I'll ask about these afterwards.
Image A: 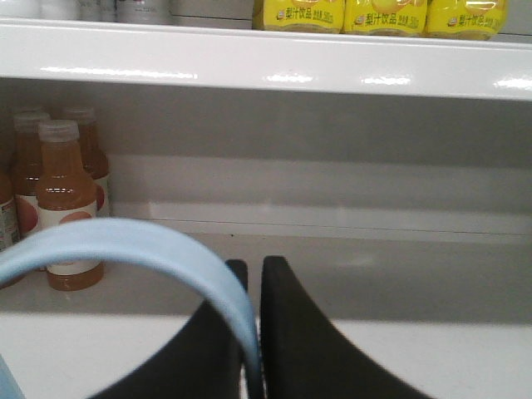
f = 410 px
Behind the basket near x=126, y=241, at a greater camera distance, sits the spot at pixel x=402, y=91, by 14.0 centimetres.
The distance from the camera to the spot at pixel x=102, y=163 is 57.4 centimetres.
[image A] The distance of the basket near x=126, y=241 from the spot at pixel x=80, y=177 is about 43.8 centimetres.
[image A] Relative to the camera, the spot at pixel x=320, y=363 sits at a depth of 6.7 centimetres.
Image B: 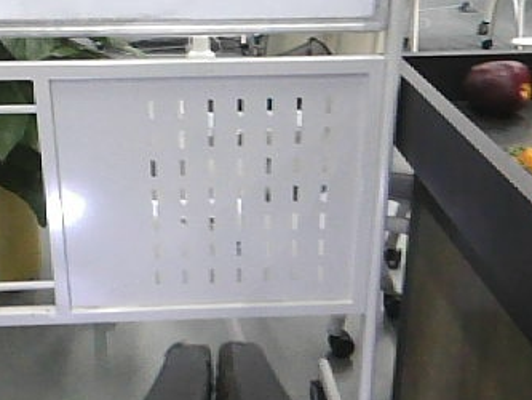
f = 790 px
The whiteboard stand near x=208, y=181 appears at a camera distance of 110.6 centimetres.
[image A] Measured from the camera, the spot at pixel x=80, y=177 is 49.0 centimetres away.
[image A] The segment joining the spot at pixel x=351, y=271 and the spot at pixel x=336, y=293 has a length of 6.0 centimetres.
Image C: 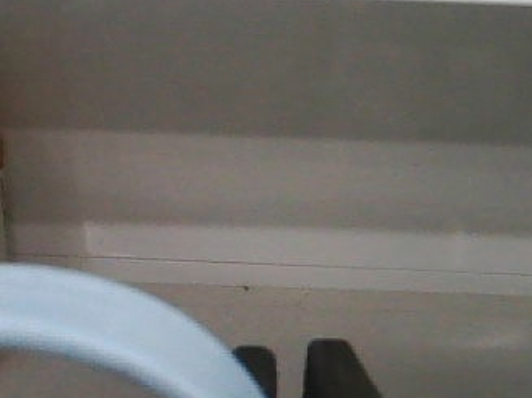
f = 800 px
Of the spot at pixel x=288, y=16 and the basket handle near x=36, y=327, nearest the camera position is the basket handle near x=36, y=327.
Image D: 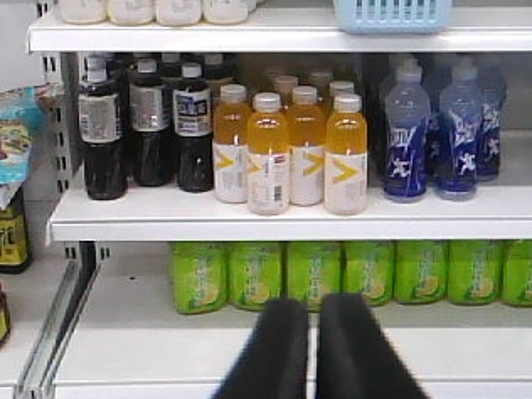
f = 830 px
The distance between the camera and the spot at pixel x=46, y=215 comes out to 166.5 centimetres.
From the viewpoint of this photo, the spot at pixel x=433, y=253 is 147.4 centimetres away.
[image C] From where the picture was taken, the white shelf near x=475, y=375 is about 53.8 centimetres away.
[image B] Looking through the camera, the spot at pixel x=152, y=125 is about 106.3 centimetres away.
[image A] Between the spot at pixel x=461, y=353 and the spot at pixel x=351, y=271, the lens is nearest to the spot at pixel x=461, y=353.
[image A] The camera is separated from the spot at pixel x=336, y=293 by 51.6 centimetres.
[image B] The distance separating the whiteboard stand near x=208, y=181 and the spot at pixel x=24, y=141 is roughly 68.2 centimetres.
